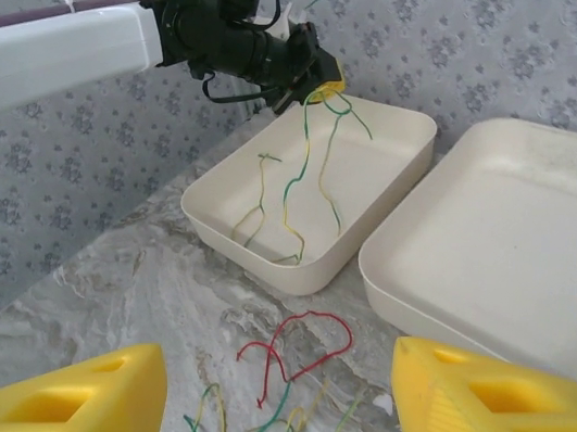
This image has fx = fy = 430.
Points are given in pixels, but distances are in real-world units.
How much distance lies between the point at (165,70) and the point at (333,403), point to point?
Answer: 637 millimetres
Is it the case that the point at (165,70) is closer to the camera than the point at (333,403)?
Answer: no
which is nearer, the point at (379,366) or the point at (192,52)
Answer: the point at (192,52)
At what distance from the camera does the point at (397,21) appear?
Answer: 636 millimetres
